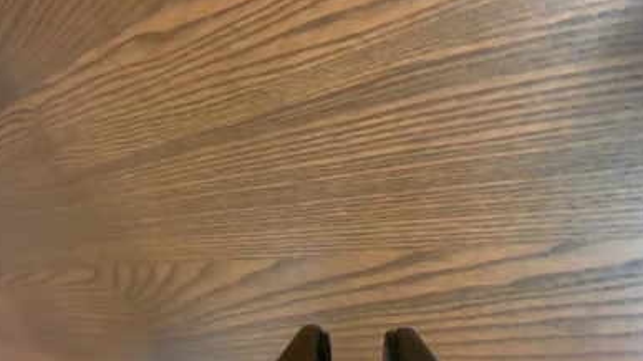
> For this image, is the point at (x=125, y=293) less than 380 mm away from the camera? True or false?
false
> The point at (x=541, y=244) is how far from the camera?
230 mm
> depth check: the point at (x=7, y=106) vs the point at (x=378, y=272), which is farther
the point at (x=7, y=106)
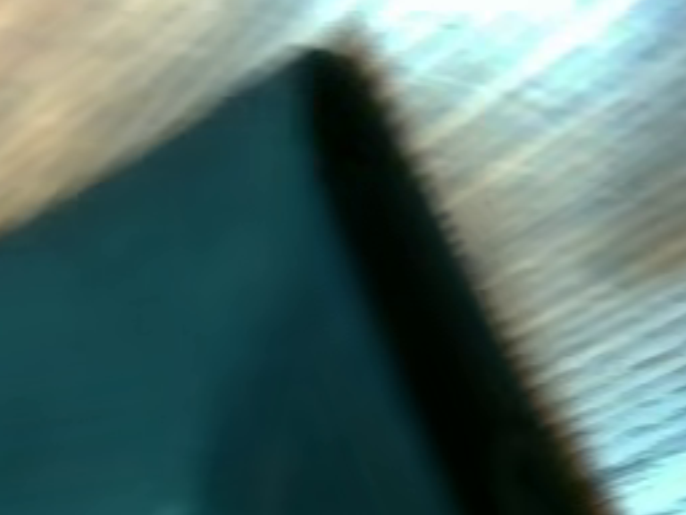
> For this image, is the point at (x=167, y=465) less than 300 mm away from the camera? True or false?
true
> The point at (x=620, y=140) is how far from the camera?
120 mm
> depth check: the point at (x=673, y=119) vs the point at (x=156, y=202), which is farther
the point at (x=156, y=202)
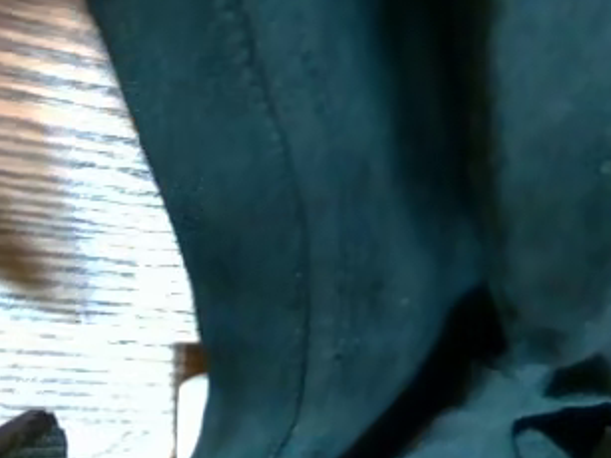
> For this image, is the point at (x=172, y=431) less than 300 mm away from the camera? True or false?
true
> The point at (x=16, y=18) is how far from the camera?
83 mm
